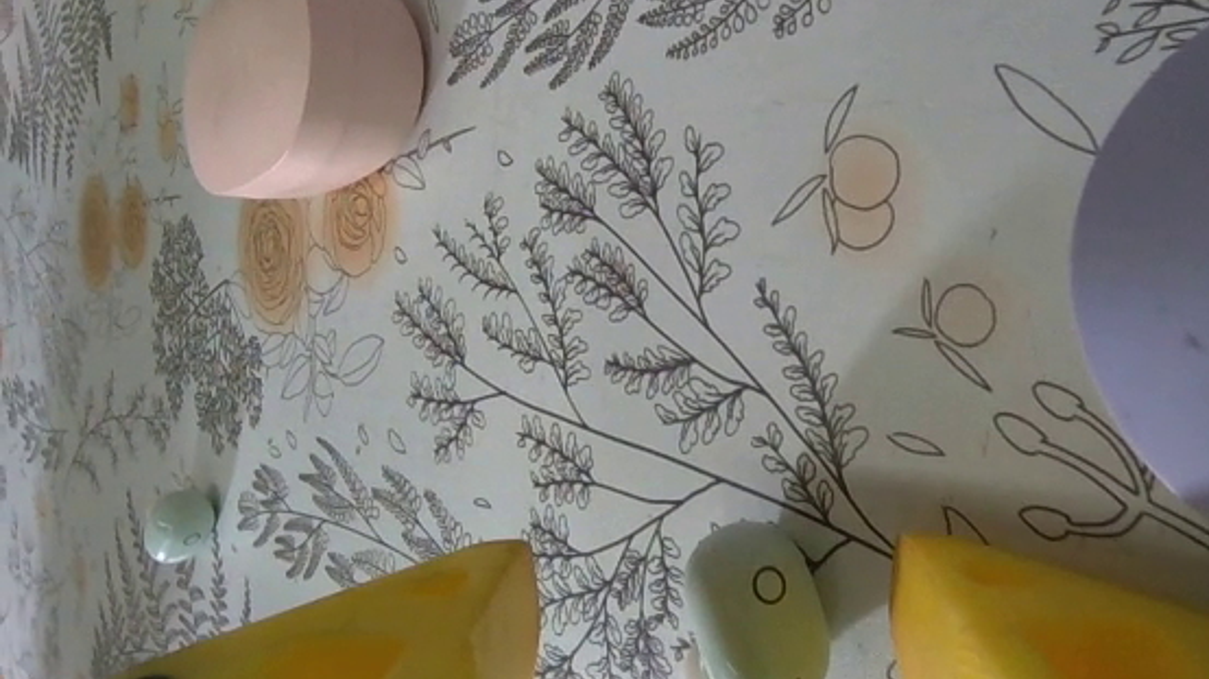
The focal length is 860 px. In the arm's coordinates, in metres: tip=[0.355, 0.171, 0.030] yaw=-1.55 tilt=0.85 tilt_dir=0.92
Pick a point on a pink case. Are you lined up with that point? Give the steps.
Pink case: pixel (308, 70)
Spot straight below the gripper: (749, 566)
Offset right in the image ≈ -0.078 m
Offset up in the image ≈ 0.069 m
Image right, in the arm's axes = (cos(yaw), sin(yaw)) = (cos(-1.55), sin(-1.55)) = (0.021, -1.000)
Image up, in the arm's axes = (-sin(yaw), cos(yaw)) = (1.000, 0.021)
Move = offset right · image right + offset up · image up = -0.078 · (0.021, -1.000) + 0.069 · (1.000, 0.021) = (0.067, 0.079) m
Target = tip + move = (0.355, 0.171) + (0.067, 0.079) = (0.422, 0.250) m
Length of the move = √(0.067² + 0.079²) = 0.104 m
Lined up (within 0.02 m)? 0.104 ≥ 0.02, so no
